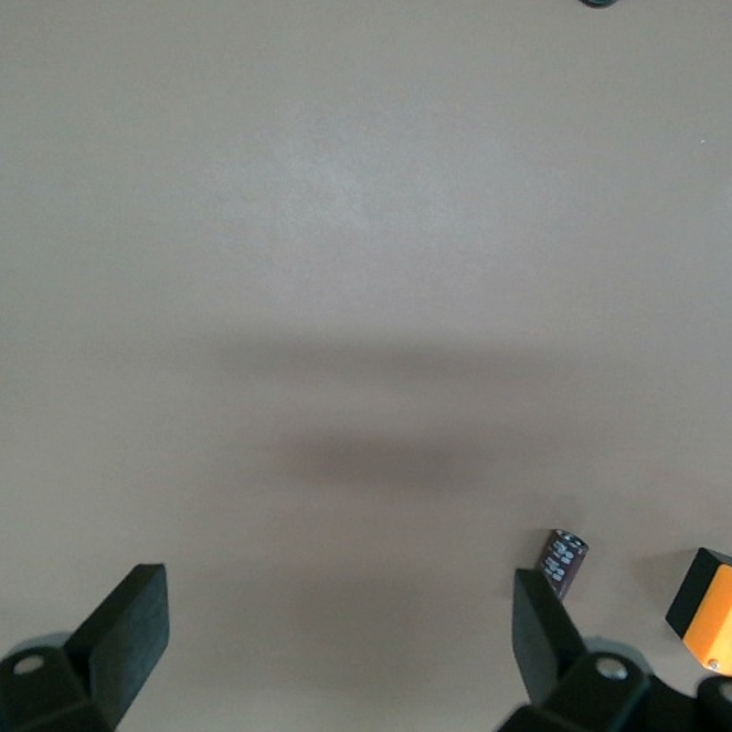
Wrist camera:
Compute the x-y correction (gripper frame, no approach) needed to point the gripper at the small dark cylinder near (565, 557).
Right by 6in; down by 5in.

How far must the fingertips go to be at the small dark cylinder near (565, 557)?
15in.

